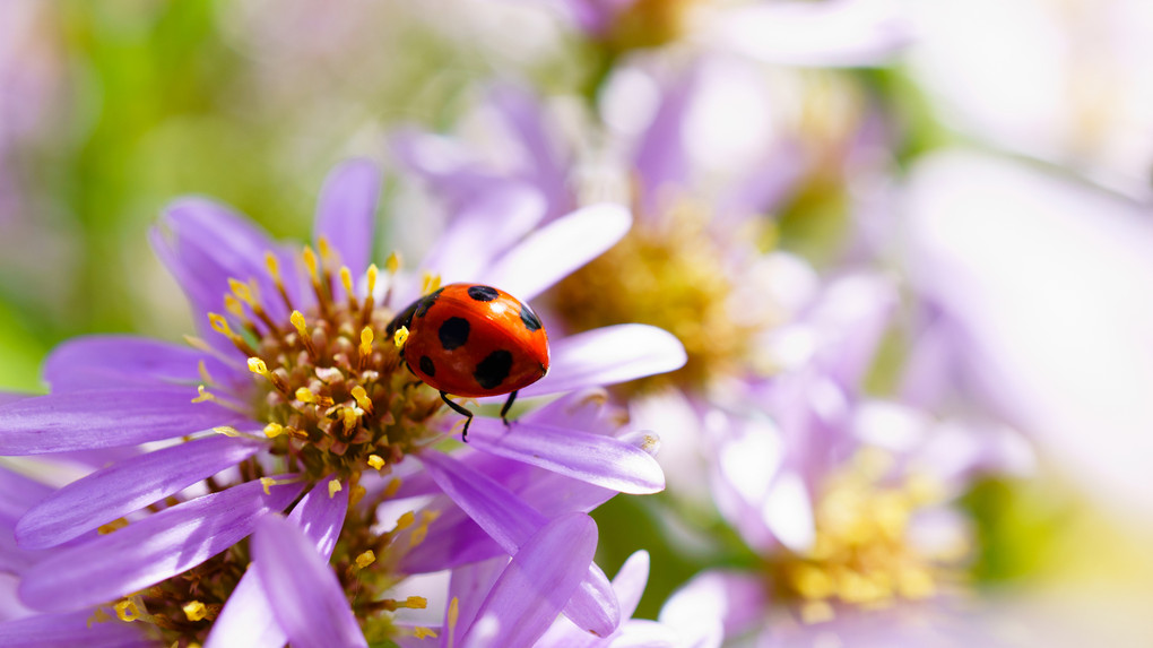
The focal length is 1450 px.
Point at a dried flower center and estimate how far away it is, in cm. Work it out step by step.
Location: (330, 373)
Edges: (268, 256), (390, 466)
Size in the image = sqrt((390 - 268)**2 + (466 - 256)**2) = 243 px
Real size ~ 1.1 cm
Distance from the camera = focal length * real size / size in the image = 1450 * 1.1 / 243 = 6.6 cm
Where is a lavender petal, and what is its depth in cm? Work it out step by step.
Location: (152, 547)
Edges: (22, 598), (301, 485)
Size in the image = sqrt((301 - 22)**2 + (598 - 485)**2) = 301 px
Real size ~ 1.1 cm
Distance from the camera = focal length * real size / size in the image = 1450 * 1.1 / 301 = 5.3 cm
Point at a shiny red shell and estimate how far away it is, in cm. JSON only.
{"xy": [473, 342], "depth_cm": 5.9}
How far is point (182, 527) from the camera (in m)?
0.05
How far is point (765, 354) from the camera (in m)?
0.08
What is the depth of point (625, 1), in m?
0.09
